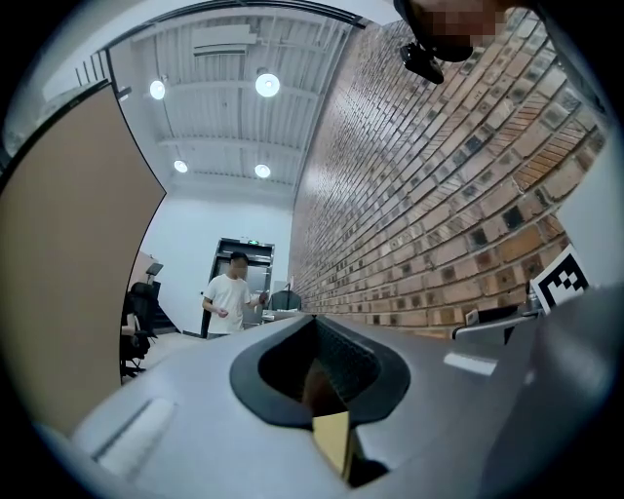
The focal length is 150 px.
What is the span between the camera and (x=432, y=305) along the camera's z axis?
0.371m

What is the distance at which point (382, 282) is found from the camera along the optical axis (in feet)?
2.035

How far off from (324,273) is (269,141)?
470.7cm

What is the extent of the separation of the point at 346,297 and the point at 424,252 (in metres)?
0.594

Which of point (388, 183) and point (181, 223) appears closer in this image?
point (388, 183)

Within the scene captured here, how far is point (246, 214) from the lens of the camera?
487.3 cm

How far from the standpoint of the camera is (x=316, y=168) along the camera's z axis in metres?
2.415

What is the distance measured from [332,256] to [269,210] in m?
4.600

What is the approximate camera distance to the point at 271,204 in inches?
210.33

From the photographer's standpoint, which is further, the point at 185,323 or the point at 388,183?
the point at 185,323

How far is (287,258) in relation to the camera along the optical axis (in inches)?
186.50

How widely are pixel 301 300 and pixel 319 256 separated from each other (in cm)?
92.6

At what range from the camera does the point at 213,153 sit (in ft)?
13.266

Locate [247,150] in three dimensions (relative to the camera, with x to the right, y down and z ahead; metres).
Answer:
(-2.188, -3.242, 4.178)

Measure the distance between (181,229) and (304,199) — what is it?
4229 millimetres

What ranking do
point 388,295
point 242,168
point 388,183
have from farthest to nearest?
point 242,168
point 388,183
point 388,295

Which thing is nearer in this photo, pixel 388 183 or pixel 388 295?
pixel 388 295

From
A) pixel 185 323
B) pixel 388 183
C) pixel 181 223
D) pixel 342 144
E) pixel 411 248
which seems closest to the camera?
pixel 411 248

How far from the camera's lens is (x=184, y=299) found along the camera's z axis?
128.83 inches

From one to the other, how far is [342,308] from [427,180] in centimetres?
85.3

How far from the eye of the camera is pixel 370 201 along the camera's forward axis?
2.608ft

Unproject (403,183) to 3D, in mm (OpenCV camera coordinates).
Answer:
(394, -276, 551)

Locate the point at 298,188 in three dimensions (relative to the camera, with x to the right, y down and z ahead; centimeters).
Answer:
(-45.5, -195.6, 470.0)
